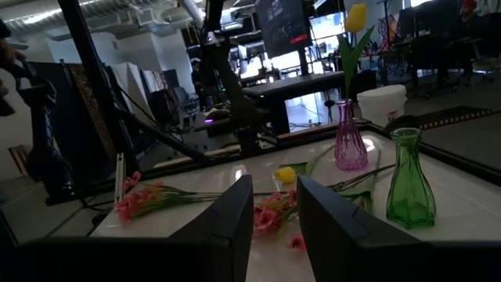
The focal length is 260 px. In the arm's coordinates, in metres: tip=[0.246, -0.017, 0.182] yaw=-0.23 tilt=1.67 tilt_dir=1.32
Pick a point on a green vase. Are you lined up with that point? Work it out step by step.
Green vase: pixel (411, 208)
Going straight down, the gripper lands: below the image
Offset right in the image ≈ 0.170 m
Offset up in the image ≈ 0.207 m
Image right, in the arm's axes = (cos(yaw), sin(yaw)) = (cos(-0.23), sin(-0.23)) = (0.974, -0.228)
Image up, in the arm's axes = (-sin(yaw), cos(yaw)) = (0.228, 0.974)
Move = offset right · image right + offset up · image up = 0.170 · (0.974, -0.228) + 0.207 · (0.228, 0.974) = (0.213, 0.163) m
New position = tip + move = (0.246, -0.017) + (0.213, 0.163) = (0.459, 0.146) m
Length of the move = √(0.213² + 0.163²) = 0.268 m
Lined up (within 0.02 m)? 0.268 ≥ 0.02, so no
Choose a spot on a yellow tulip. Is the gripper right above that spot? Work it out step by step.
Yellow tulip: pixel (286, 173)
Going straight down, the gripper lands: below the image
Offset right in the image ≈ 0.025 m
Offset up in the image ≈ 0.408 m
Image right, in the arm's axes = (cos(yaw), sin(yaw)) = (cos(-0.23), sin(-0.23)) = (0.974, -0.228)
Image up, in the arm's axes = (-sin(yaw), cos(yaw)) = (0.228, 0.974)
Move = offset right · image right + offset up · image up = 0.025 · (0.974, -0.228) + 0.408 · (0.228, 0.974) = (0.117, 0.392) m
New position = tip + move = (0.246, -0.017) + (0.117, 0.392) = (0.363, 0.375) m
Length of the move = √(0.117² + 0.392²) = 0.409 m
Lined up (within 0.02 m)? 0.409 ≥ 0.02, so no
